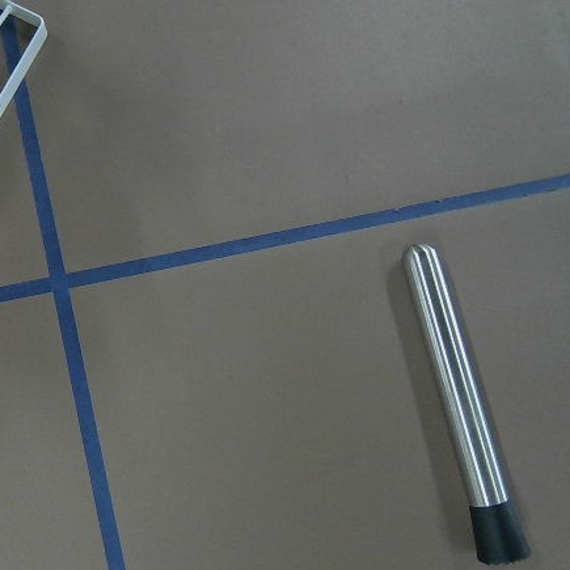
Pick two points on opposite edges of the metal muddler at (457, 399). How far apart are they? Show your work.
Physical span ~ 20.9 cm
Edges: (412, 245), (506, 563)
Span in the image = sqrt((506 - 412)**2 + (563 - 245)**2) = 332 px
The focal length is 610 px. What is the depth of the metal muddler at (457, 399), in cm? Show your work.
Distance from the camera = focal length * physical span / span in the image = 610 * 20.9 / 332 = 38.4 cm
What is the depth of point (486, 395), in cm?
41.4
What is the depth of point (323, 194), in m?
0.420
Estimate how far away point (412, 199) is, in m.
0.428
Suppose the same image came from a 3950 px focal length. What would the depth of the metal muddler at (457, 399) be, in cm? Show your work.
Distance from the camera = focal length * physical span / span in the image = 3950 * 20.9 / 332 = 248.7 cm
